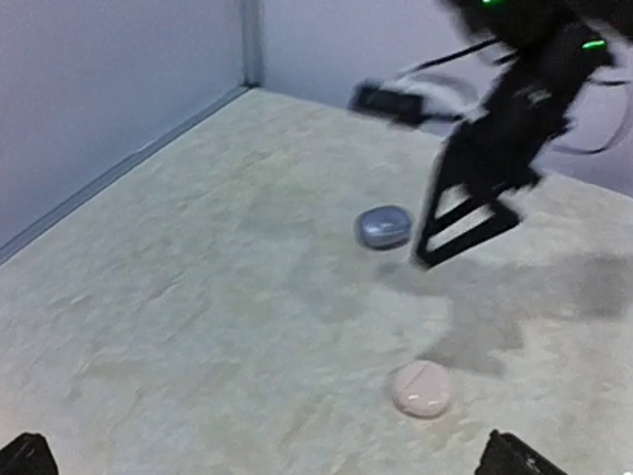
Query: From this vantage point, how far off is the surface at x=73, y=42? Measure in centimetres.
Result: roughly 53.7 centimetres
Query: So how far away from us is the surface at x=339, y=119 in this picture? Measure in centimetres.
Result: roughly 77.1 centimetres
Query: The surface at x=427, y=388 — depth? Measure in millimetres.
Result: roughly 413 millimetres
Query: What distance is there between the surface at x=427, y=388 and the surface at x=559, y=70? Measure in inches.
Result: roughly 10.5 inches
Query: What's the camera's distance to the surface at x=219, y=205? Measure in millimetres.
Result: roughly 598 millimetres
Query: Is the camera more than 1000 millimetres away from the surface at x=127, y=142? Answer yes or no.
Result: no
